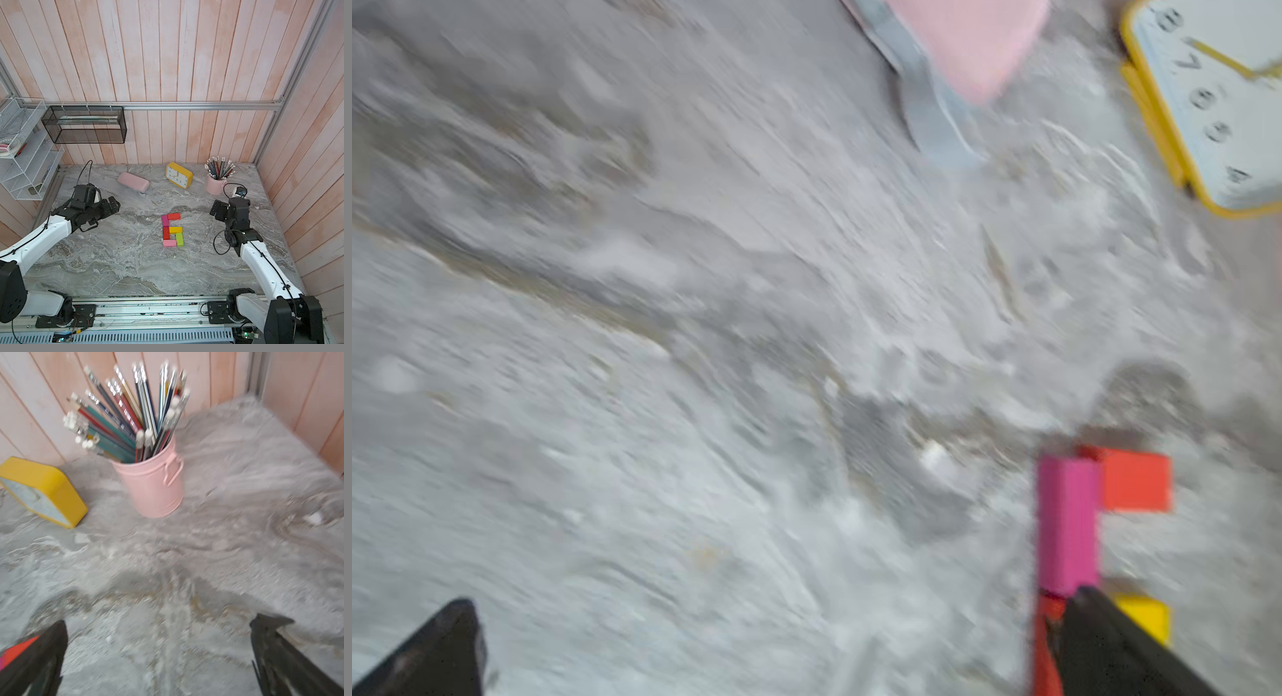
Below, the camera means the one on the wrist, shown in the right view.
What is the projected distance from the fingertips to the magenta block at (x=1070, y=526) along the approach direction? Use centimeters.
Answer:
14.1 centimeters
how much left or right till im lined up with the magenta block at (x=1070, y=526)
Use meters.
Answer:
Right: 0.144 meters
